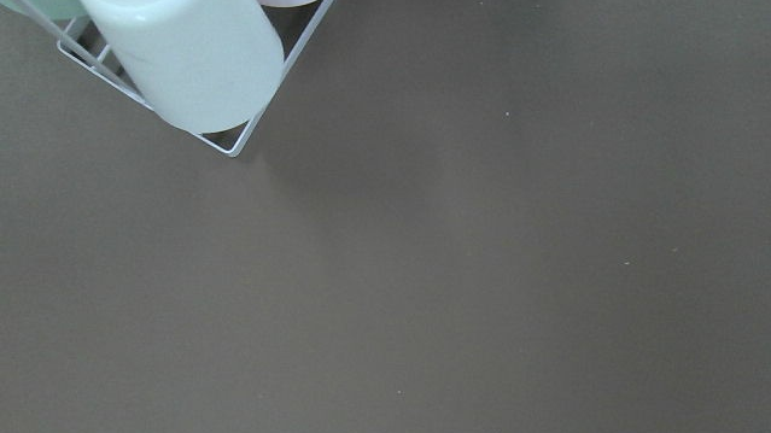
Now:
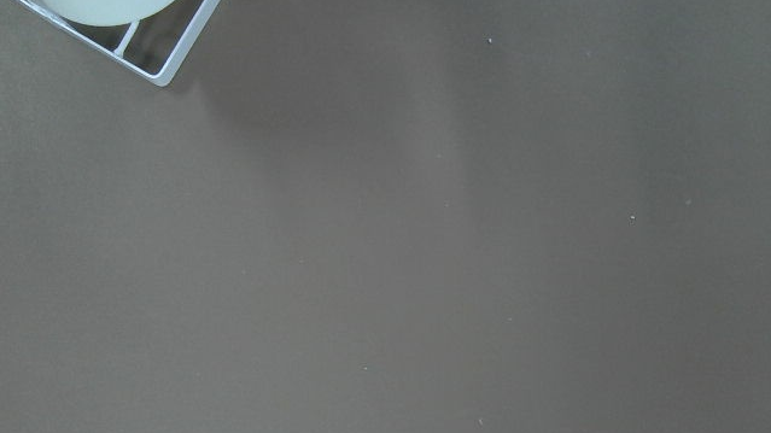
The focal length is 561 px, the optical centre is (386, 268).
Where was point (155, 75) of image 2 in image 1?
[228, 150]
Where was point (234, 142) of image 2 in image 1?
[291, 203]
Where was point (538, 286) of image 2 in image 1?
[546, 323]
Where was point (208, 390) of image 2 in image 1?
[269, 409]
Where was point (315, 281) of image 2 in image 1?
[358, 319]
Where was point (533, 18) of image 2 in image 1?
[543, 96]
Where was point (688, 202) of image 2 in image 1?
[675, 251]
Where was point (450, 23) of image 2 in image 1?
[472, 101]
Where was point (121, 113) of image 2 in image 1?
[198, 180]
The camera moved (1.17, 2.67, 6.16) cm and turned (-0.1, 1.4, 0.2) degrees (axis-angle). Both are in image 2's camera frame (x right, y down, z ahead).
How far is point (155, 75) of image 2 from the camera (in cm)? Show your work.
Match in image 1: (228, 150)
Lens distortion: small
With the camera's turn undone = (228, 150) rotated by (0.1, -1.4, -0.2) degrees = (213, 149)
Parallax in y = 149 − 75 = 74 px
Pixels from centre = 149 − 268 = -119 px
Depth = (focal length × move down − pixels from centre × move ahead) ÷ parallax = (561 × 2.67 − (-119) × 6.16) ÷ 74 = (1497.87 − (-733.04)) ÷ 74 = 2230.91 ÷ 74 = 30.1 cm
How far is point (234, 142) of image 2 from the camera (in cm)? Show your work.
Match in image 1: (291, 203)
Lens distortion: small
With the camera's turn undone = (291, 203) rotated by (0.1, -1.4, -0.2) degrees = (277, 202)
Parallax in y = 202 − 142 = 60 px
Pixels from centre = 202 − 268 = -66 px
Depth = (focal length × move down − pixels from centre × move ahead) ÷ parallax = (561 × 2.67 − (-66) × 6.16) ÷ 60 = (1497.87 − (-406.56)) ÷ 60 = 1904.43 ÷ 60 = 31.7 cm
